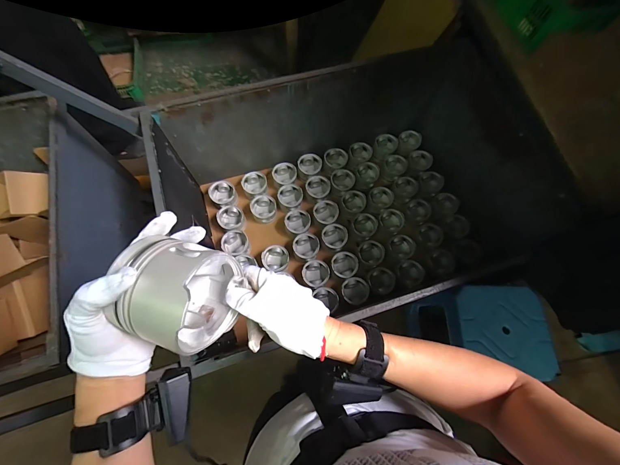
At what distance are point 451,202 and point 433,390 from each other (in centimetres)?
100.4

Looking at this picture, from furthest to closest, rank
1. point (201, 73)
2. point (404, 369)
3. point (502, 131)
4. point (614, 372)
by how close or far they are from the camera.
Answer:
point (201, 73)
point (614, 372)
point (502, 131)
point (404, 369)

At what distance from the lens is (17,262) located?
2.321 feet

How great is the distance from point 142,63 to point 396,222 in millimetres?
1692

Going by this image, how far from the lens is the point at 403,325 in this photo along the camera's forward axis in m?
1.16

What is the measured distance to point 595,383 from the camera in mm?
1013

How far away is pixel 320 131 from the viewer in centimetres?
110.4

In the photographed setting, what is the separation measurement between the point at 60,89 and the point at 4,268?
0.46 metres

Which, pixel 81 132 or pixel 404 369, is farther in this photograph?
pixel 81 132

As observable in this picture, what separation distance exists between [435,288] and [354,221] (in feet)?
1.72

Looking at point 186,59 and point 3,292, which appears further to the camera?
point 186,59

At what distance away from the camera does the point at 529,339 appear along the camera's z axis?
83.2 centimetres

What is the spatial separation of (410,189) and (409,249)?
0.863 ft

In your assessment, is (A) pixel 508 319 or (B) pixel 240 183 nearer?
(A) pixel 508 319

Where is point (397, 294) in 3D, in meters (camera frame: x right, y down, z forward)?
(0.331, 0.236, 1.047)

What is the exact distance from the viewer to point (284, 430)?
1.103ft

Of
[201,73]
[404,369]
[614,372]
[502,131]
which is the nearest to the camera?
[404,369]

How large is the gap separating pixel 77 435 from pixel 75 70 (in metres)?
1.51

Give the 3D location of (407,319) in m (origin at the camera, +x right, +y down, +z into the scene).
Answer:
(0.405, 0.358, 1.135)

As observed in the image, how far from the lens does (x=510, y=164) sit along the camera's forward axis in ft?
2.89

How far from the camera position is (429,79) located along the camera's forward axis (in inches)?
41.44

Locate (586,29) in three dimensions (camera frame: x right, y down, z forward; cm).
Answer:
(82.3, -60.2, 82.0)

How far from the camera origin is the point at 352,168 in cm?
122.2
